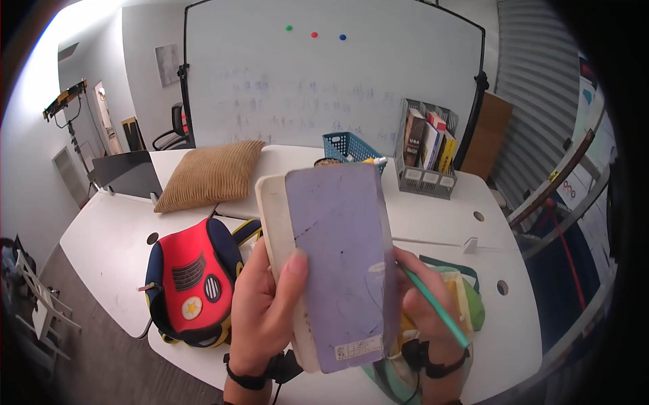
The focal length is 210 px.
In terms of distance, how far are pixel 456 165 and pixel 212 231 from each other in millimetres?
1037

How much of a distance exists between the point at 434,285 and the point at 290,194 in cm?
17.3

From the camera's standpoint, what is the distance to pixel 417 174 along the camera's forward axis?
0.664 metres

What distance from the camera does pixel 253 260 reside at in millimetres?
162

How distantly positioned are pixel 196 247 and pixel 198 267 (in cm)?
5.9

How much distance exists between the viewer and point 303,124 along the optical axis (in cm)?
89.4

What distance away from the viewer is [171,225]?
0.631 metres

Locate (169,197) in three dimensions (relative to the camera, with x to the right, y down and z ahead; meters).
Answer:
(-0.499, -0.045, 0.629)

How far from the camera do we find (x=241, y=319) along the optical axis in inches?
5.86

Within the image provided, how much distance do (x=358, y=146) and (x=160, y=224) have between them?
83.6 centimetres

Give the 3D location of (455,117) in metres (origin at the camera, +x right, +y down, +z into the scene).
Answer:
(0.594, -0.375, 0.615)

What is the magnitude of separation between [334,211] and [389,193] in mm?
631

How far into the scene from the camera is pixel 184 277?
1.435 feet

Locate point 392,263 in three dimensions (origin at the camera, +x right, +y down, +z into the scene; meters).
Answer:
(0.097, 0.061, 0.217)

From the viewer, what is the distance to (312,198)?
0.554 feet

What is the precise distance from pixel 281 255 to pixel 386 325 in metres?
0.134

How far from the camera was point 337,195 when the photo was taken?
172 mm

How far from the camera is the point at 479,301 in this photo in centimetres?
32.7
